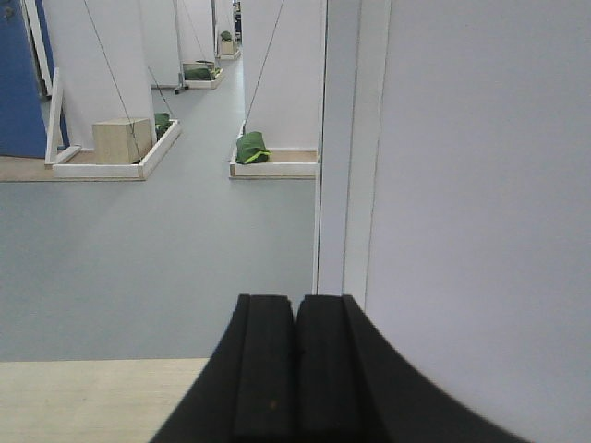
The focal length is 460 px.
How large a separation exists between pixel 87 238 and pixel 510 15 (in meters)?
2.060

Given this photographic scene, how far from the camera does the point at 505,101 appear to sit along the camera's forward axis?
1.605 feet

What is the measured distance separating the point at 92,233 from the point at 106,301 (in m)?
0.600

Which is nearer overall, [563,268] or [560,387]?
[563,268]

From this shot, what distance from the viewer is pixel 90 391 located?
126.1 cm

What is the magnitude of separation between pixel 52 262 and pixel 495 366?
5.996 ft

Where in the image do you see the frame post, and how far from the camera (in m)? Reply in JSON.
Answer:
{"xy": [347, 139], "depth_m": 0.486}

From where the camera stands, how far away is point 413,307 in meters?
0.591

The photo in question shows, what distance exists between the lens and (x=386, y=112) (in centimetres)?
48.5

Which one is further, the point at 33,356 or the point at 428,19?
the point at 33,356

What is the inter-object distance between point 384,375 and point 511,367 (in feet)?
2.147

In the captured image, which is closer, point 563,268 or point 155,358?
point 563,268

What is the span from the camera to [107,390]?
1.263 metres

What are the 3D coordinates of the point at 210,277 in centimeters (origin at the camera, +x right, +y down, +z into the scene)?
(-33.5, 28.0, 178.3)

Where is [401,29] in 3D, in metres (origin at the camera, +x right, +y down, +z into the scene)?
(0.103, -0.173, 0.453)

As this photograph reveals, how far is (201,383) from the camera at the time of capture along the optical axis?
80 mm

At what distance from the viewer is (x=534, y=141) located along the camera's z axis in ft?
1.667

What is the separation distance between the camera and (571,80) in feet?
1.584
